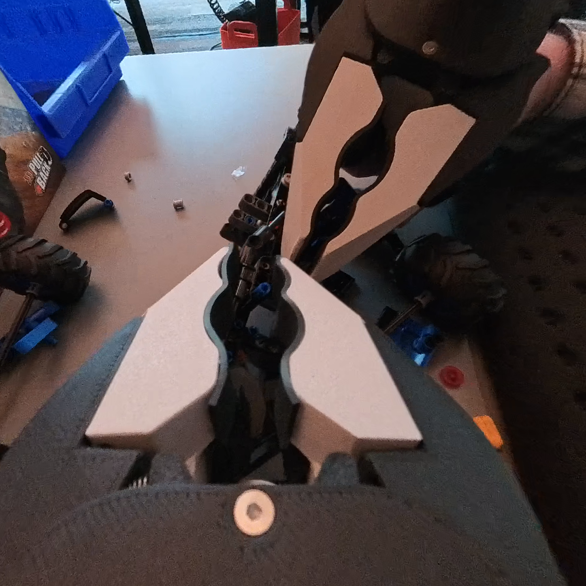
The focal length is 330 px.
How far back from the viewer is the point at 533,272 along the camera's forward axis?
206 mm

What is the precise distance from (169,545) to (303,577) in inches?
0.74

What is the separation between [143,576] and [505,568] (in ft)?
0.166

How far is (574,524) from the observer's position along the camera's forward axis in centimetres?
14.4

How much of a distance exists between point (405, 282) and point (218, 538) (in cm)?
16.8

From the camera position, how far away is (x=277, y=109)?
349mm

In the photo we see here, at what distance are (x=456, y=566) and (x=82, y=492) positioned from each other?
58 millimetres

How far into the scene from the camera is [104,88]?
354 mm

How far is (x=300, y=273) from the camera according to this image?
4.57 inches

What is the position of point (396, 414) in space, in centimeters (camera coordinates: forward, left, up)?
(7.1, -2.1, -2.5)

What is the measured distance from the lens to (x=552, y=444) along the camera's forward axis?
0.159m

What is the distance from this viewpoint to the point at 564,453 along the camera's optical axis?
0.511ft

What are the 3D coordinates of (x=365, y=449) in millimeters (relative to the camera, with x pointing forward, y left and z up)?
(65, -13, -30)

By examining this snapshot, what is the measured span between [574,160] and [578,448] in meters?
0.192

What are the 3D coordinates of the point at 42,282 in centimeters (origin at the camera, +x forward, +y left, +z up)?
(17.9, 15.2, 0.7)

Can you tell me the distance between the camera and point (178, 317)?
9.1 centimetres

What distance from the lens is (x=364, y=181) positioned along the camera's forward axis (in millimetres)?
288
